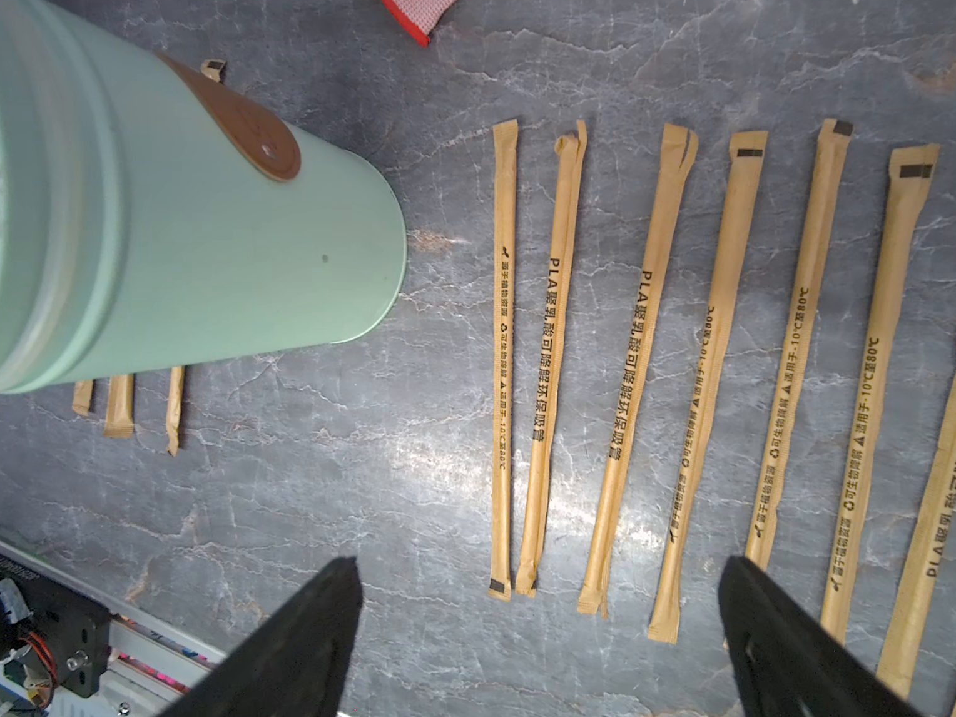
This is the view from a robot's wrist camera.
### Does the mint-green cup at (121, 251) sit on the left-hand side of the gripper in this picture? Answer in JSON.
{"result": true}

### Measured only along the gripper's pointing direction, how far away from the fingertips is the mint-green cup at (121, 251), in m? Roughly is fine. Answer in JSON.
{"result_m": 0.04}

